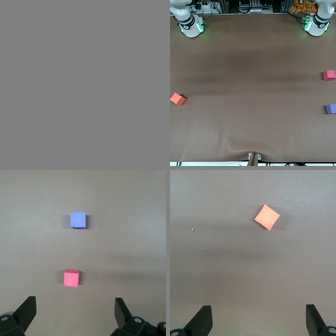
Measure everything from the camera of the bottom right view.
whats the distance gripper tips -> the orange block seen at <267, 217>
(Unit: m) 0.395m
